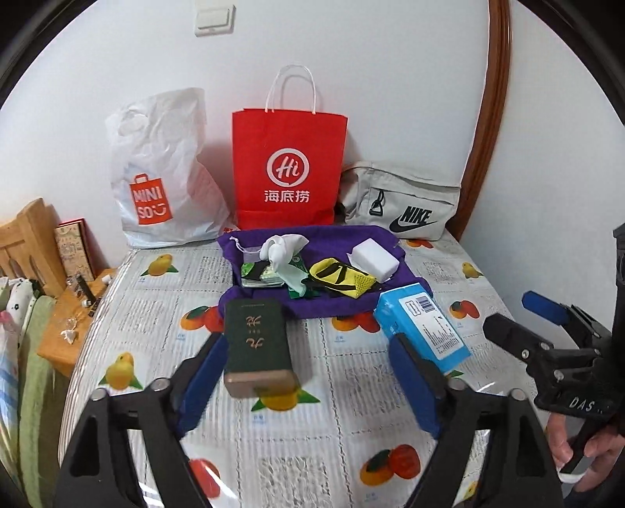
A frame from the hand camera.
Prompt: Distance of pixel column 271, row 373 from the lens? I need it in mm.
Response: 245 millimetres.

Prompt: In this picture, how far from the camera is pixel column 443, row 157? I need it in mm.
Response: The depth is 610 millimetres.

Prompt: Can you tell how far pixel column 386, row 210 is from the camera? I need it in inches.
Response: I'd say 21.2 inches.

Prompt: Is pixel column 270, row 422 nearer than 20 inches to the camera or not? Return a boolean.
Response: True

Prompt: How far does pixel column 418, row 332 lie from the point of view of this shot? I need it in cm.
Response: Roughly 30.8 centimetres.

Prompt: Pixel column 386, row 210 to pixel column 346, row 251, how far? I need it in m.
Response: Close to 0.148 metres.

